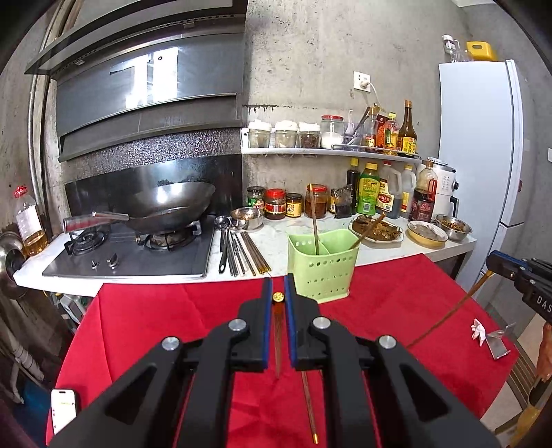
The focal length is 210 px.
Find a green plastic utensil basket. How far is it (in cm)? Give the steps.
Location: (323, 277)
Opposite edges: (287, 270), (355, 263)
Size in the image = √((355 − 287)² + (270 − 263)²) = 68 px
Physical size ≈ 14.0 cm
Distance = focal length × physical size / size in the image = 210 × 14.0 / 68 = 43.2 cm
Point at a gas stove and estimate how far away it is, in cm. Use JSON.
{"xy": [154, 258], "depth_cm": 56.3}
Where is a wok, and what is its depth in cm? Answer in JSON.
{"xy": [146, 218], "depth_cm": 47.3}
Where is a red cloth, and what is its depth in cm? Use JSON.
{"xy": [397, 297], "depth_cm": 43.4}
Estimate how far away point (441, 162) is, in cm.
76.3
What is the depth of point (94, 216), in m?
0.360
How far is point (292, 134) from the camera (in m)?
0.696
